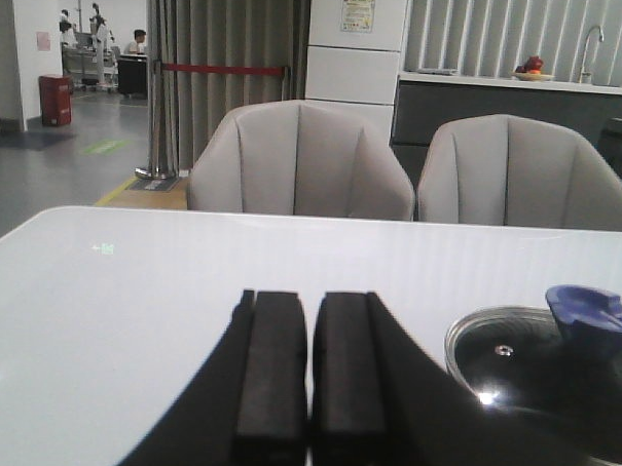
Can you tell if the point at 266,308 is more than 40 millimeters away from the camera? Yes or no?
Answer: Yes.
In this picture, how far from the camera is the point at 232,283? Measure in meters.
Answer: ~0.622 meters.
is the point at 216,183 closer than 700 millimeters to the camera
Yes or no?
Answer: No.
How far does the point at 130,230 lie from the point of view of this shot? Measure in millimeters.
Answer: ~765 millimeters.
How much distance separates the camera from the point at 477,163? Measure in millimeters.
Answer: ~1164 millimeters.
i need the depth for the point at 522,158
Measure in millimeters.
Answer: ~1177 millimeters.
